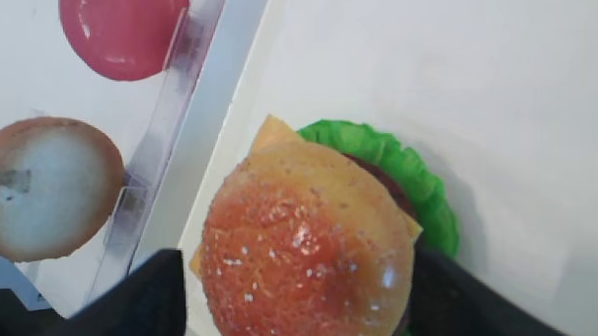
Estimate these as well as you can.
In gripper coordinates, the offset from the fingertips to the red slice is 10 centimetres to the left, 6 centimetres up and 20 centimetres forward.
